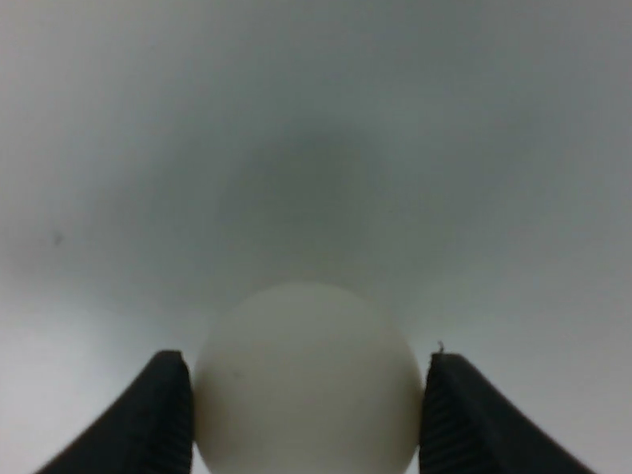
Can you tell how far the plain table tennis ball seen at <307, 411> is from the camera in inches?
4.3 in

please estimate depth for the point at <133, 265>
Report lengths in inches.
5.2 in

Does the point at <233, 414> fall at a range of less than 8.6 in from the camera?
Yes

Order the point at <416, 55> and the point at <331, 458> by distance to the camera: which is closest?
The point at <331, 458>

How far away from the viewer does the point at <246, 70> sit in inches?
5.0 in

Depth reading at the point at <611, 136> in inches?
5.6 in

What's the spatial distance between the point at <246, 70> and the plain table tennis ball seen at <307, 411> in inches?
2.4 in

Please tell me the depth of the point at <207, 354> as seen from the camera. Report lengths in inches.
4.5 in

